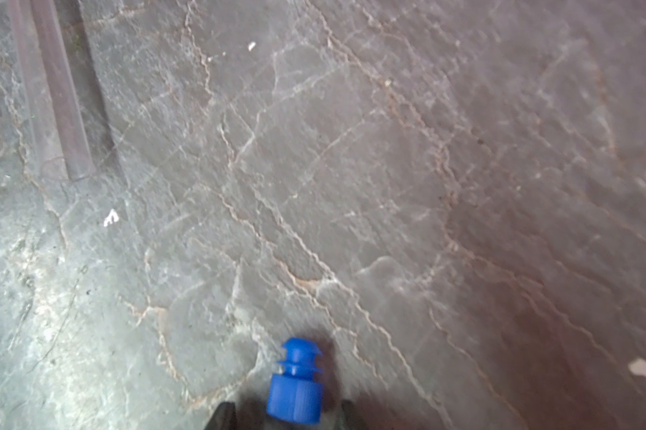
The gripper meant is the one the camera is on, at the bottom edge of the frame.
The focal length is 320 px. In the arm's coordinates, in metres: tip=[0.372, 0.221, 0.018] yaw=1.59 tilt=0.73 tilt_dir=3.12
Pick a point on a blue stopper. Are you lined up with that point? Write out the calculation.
Blue stopper: at (294, 387)
Going straight down, the gripper lands at: (283, 421)
Offset right in the image ≈ 0.003 m
Offset up in the image ≈ 0.011 m
Image right, in the arm's axes = (cos(yaw), sin(yaw)) = (cos(1.59), sin(1.59)) = (-0.019, 1.000)
Image up, in the arm's axes = (-sin(yaw), cos(yaw)) = (-1.000, -0.019)
Move = offset right * image right + offset up * image up = 0.003 * (-0.019, 1.000) + 0.011 * (-1.000, -0.019) = (-0.011, 0.003) m
Target = tip + move = (0.372, 0.221) + (-0.011, 0.003) = (0.361, 0.224) m
Distance to move = sqrt((-0.011)^2 + 0.003^2) = 0.011 m
Lined up (within 0.02 m)? 0.011 < 0.02, so yes
